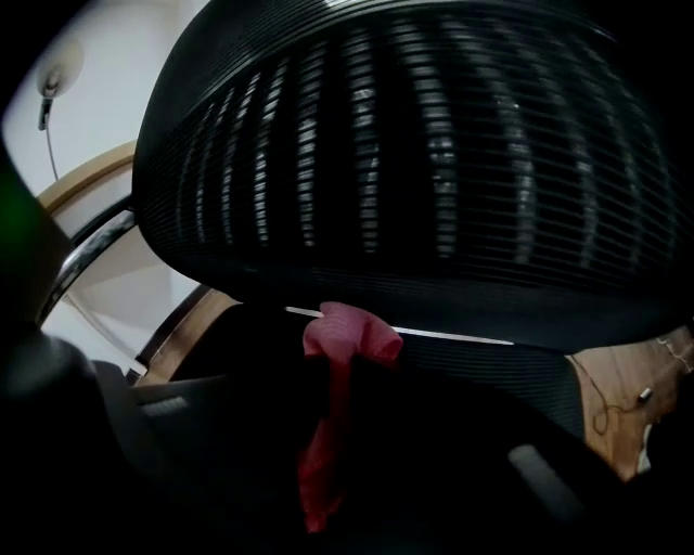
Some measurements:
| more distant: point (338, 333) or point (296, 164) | point (338, 333) |
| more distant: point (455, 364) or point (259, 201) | point (455, 364) |
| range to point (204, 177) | 74 millimeters |
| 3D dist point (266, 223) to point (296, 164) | 38 millimeters |
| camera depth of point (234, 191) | 76 millimeters |
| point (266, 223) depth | 84 millimeters |
